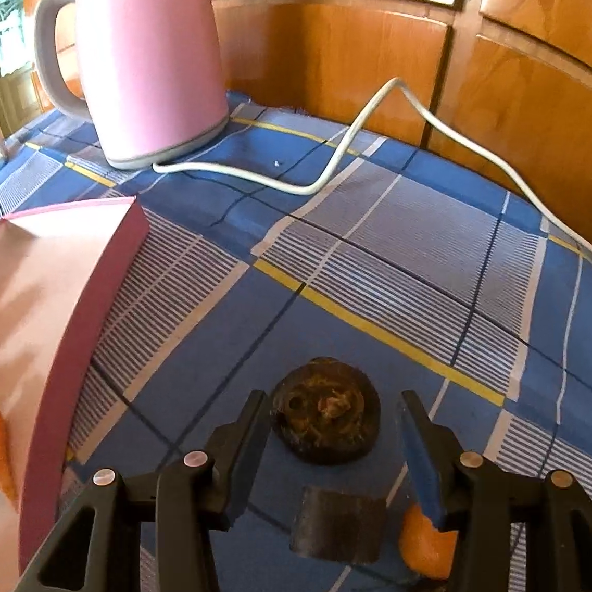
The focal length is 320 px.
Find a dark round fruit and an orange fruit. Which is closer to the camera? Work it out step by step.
Dark round fruit: at (326, 405), depth ≈ 12.4 cm
Orange fruit: at (427, 551), depth ≈ 9.0 cm
Comparison: 9.0 < 12.4
Closer to the camera: orange fruit
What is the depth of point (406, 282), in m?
0.19
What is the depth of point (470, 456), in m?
0.07
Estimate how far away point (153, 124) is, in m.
0.22
